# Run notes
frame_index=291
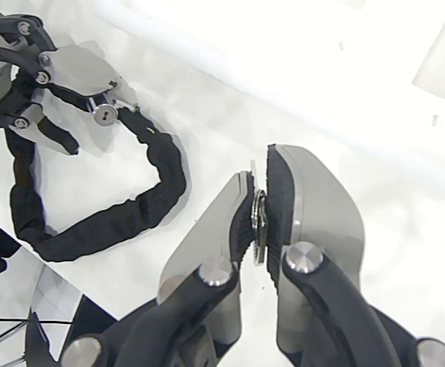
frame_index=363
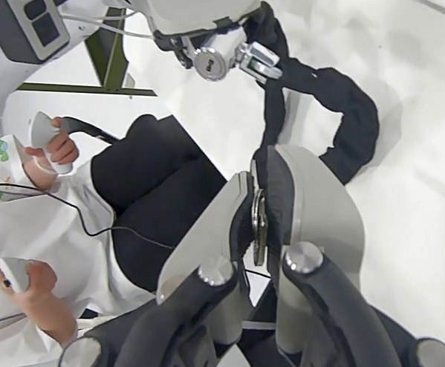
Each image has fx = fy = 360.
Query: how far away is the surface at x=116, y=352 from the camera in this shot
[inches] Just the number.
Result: 2.9
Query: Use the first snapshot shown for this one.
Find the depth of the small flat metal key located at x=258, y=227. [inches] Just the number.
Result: 4.5
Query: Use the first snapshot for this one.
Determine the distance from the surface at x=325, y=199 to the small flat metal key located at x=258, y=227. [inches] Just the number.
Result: 1.2
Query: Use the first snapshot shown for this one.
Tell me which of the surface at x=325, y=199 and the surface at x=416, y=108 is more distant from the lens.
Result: surface at x=416, y=108
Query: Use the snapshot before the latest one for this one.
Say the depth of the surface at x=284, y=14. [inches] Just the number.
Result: 8.8
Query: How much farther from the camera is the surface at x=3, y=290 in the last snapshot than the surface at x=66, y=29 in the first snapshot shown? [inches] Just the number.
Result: 16.2
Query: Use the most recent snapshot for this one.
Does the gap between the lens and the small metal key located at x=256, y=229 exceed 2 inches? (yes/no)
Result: yes
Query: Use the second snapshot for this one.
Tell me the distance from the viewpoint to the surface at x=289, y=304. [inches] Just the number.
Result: 3.3
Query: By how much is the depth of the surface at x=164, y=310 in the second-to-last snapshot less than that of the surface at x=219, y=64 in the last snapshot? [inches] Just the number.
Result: 4.3
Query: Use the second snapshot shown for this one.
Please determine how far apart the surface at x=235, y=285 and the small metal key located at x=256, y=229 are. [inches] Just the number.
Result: 1.3
